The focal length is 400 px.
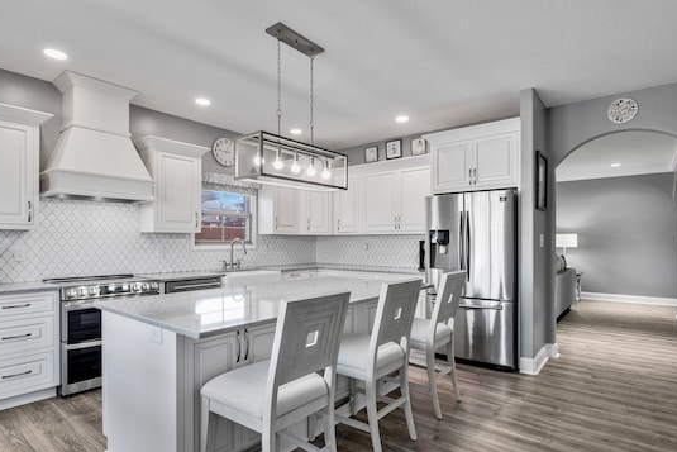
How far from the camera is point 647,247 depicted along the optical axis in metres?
7.88

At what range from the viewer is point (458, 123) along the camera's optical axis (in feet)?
16.4

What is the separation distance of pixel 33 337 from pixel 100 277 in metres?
0.83

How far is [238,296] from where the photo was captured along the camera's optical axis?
255 centimetres

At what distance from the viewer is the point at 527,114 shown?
3845 mm

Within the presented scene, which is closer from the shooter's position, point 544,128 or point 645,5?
point 645,5

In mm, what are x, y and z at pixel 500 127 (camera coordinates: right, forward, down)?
(1670, 4081, -1011)

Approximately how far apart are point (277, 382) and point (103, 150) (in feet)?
10.4

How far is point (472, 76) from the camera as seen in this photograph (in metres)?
3.57

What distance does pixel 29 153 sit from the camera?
3417 millimetres

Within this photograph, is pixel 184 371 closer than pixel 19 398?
Yes

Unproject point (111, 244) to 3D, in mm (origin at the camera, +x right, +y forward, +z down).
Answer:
(-2309, 4113, 199)

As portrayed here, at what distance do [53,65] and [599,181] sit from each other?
31.1 ft

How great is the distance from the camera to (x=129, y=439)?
211 cm

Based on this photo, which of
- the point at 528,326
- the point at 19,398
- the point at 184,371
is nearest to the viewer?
the point at 184,371

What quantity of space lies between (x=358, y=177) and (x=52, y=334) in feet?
12.8

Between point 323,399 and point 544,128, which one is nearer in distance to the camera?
point 323,399

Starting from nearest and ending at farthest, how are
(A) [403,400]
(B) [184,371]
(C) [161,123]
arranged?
(B) [184,371], (A) [403,400], (C) [161,123]

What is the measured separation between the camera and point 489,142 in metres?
4.18

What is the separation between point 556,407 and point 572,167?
20.1 ft

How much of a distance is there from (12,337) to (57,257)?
34.8 inches

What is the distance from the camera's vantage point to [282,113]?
4589 mm

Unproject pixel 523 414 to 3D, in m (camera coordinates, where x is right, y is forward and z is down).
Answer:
(1.36, 2.84, 1.39)
